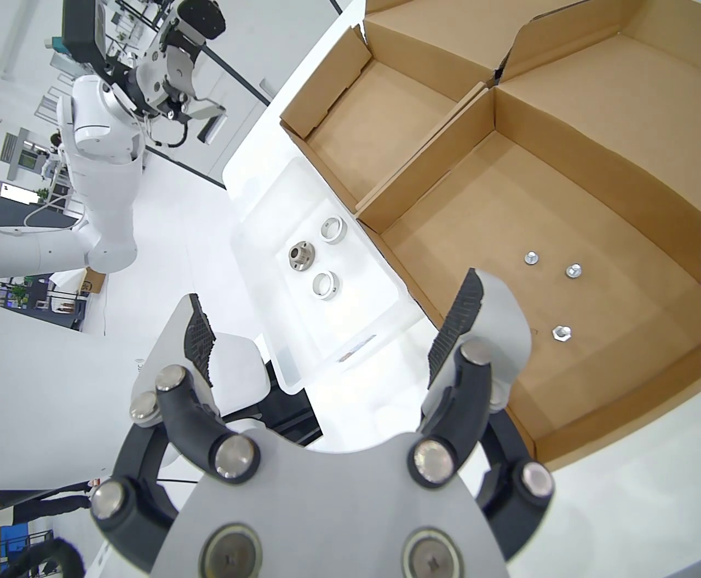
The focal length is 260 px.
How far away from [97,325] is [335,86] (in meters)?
4.576

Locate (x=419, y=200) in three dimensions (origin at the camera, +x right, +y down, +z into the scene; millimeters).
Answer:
(115, -112, 370)

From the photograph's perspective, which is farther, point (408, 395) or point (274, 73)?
point (274, 73)

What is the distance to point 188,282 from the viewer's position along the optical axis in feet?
7.471

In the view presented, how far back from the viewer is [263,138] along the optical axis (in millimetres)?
661

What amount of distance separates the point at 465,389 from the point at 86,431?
456 millimetres

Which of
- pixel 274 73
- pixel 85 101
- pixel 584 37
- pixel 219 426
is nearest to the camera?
pixel 219 426

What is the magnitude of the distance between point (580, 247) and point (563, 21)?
232 mm

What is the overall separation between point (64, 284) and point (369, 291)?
4.369 metres

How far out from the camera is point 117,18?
3337mm

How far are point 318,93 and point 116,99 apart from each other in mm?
328

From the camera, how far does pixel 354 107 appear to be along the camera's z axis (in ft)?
1.606

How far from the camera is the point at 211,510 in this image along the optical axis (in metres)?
0.049

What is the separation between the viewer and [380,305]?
1.227 feet

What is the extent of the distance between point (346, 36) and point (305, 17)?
504mm

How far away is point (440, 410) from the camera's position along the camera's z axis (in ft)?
0.231

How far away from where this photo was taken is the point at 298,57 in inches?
33.38

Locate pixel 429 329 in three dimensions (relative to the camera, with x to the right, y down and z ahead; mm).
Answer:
(114, 64, 328)

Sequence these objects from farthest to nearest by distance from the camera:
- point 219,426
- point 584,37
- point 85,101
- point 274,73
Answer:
point 274,73 > point 85,101 > point 584,37 > point 219,426

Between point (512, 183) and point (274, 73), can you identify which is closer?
point (512, 183)

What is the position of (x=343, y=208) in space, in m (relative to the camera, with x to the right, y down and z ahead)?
(0.005, -0.088, 0.332)

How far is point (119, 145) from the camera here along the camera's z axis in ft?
1.247
